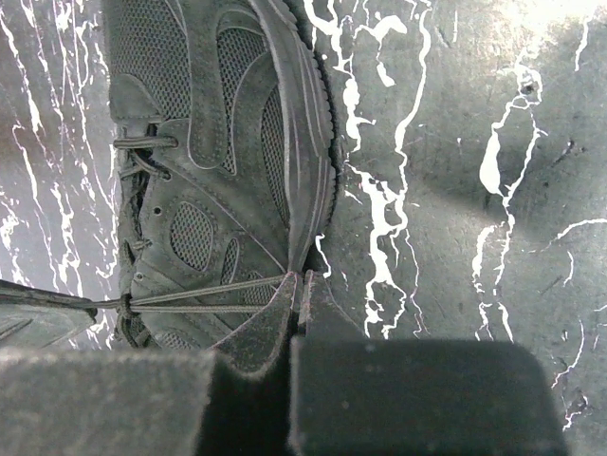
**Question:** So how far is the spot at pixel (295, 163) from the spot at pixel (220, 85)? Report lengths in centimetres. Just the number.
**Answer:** 4.8

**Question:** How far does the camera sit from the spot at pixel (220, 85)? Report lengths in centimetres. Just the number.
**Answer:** 17.5

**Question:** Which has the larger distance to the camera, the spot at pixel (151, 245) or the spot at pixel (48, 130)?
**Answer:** spot at pixel (48, 130)

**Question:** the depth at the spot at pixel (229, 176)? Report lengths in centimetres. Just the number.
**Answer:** 18.3

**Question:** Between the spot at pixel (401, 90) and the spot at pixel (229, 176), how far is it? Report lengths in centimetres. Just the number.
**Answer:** 8.8

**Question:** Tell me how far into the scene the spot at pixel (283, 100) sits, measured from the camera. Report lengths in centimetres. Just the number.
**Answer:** 18.9

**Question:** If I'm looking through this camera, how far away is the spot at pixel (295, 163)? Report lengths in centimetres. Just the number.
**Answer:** 19.7

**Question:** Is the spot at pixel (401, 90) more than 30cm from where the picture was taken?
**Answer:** No.

